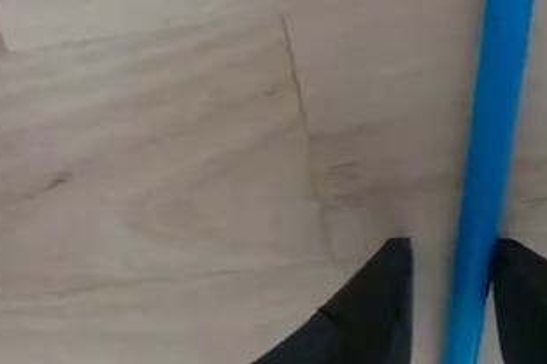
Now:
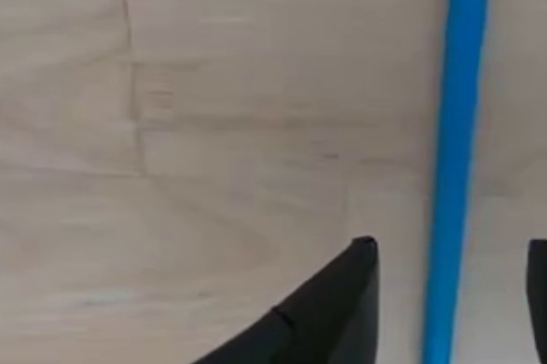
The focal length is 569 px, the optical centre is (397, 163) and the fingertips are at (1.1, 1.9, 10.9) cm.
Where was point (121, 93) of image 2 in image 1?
[301, 173]
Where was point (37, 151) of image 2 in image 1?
[217, 253]
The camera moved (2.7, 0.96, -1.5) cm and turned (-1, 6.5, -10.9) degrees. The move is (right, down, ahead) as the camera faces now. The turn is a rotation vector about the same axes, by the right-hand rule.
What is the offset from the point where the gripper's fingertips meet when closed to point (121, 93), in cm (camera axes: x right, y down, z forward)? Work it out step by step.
In image 1: (301, 173)
Lens distortion: small
Corrected for the turn = (301, 173) rotated by (1, -6.5, 10.9) degrees = (234, 138)
Shift in x = 234 - 121 = 113 px
Pixels from centre = 234 - 397 = -163 px
Depth = (focal length · move right - pixels from centre · move ahead) / shift = (569 · 2.7 - (-163) · (-1.5)) / 113 = (1536.3 - 244.5) / 113 = 1291.8 / 113 = 11.4 cm
Right of the camera = (x - centre x) · depth / focal length = (121 - 397) · 11.4 / 569 = -5.5 cm
Down from the camera = (y - centre y) · depth / focal length = (93 - 163) · 11.4 / 569 = -1.4 cm
Offset = (right, down, depth) - fingertips = (-5.5, -1.4, 11.4) - (1.1, 1.9, 10.9) = (-6.6, -3.3, 0.5) cm
Would closing now pinch that exact spot? no
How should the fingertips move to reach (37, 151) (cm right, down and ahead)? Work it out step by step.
In image 1: (217, 253)
Lens distortion: small
Corrected for the turn = (217, 253) rotated by (1, -6.5, 10.9) degrees = (130, 203)
Shift in x = 130 - 37 = 93 px
Pixels from centre = 130 - 397 = -267 px
Depth = (focal length · move right - pixels from centre · move ahead) / shift = (569 · 2.7 - (-267) · (-1.5)) / 93 = (1536.3 - 400.5) / 93 = 1135.8 / 93 = 12.2 cm
Right of the camera = (x - centre x) · depth / focal length = (37 - 397) · 12.2 / 569 = -7.7 cm
Down from the camera = (y - centre y) · depth / focal length = (151 - 163) · 12.2 / 569 = -0.3 cm
Offset = (right, down, depth) - fingertips = (-7.7, -0.3, 12.2) - (1.1, 1.9, 10.9) = (-8.8, -2.2, 1.3) cm
Would closing now pinch that exact spot? no
